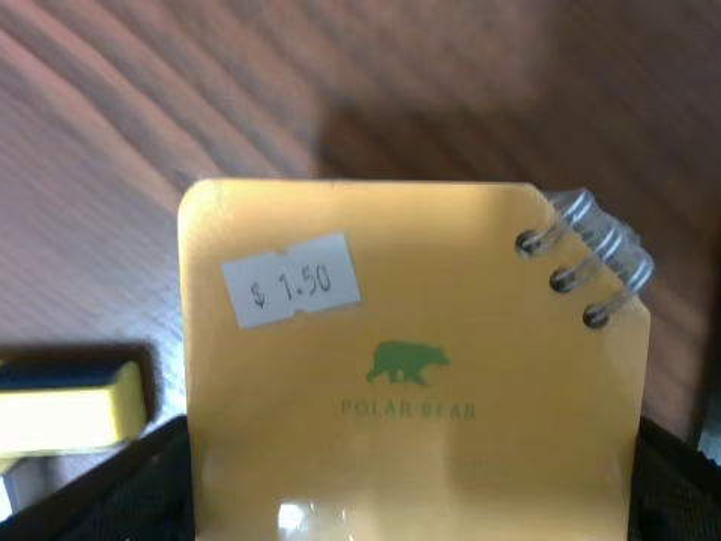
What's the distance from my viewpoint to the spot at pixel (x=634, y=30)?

11.9 cm

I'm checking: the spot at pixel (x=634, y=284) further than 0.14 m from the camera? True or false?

false

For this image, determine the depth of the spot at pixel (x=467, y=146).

12.7 cm

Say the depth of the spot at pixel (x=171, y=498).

8.7 cm

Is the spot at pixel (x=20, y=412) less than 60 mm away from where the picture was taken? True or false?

false

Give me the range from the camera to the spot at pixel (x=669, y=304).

13.1 cm

